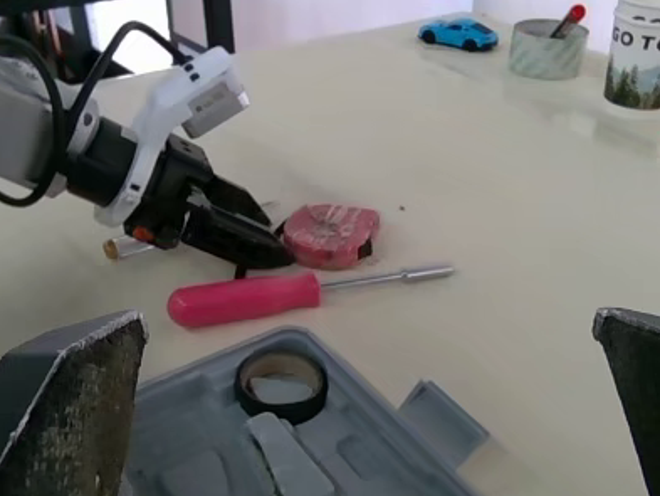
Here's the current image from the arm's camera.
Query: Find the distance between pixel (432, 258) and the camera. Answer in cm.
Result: approx. 43.2 cm
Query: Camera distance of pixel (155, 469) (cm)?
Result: approx. 27.7 cm
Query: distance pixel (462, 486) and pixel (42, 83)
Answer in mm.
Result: approx. 284 mm
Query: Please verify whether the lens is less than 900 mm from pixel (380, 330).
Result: yes
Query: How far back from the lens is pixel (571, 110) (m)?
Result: approx. 0.667 m
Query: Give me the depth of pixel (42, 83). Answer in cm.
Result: approx. 34.3 cm
